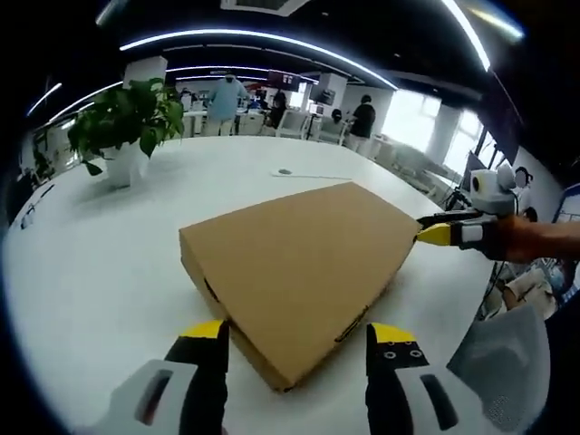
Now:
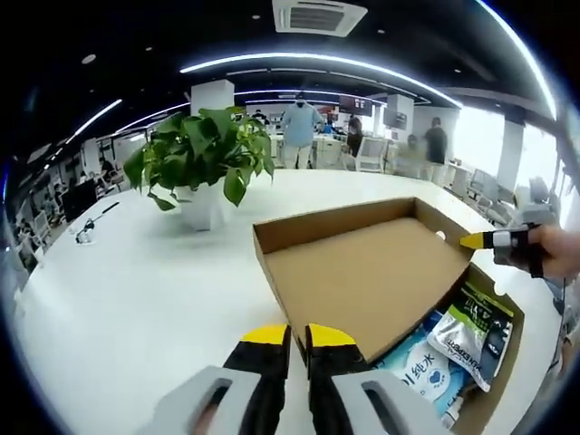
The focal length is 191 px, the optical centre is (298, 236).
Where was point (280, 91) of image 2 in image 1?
[211, 68]
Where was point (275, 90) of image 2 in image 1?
[207, 66]
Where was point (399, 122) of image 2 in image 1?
[325, 98]
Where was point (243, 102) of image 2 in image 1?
[174, 79]
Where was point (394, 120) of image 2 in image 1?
[320, 96]
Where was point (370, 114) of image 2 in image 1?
[296, 90]
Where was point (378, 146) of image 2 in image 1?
[300, 119]
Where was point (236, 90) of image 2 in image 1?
[168, 66]
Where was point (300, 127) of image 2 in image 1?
[225, 102]
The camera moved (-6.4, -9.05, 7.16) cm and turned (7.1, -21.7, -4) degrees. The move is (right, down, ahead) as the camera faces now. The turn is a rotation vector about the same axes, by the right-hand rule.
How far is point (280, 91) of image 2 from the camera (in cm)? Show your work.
In image 1: (211, 68)
Lens distortion: too large to triangulate
Depth ~ 459.1 cm
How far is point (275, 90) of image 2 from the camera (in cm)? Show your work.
In image 1: (207, 66)
Lens distortion: too large to triangulate
Depth ~ 447.5 cm
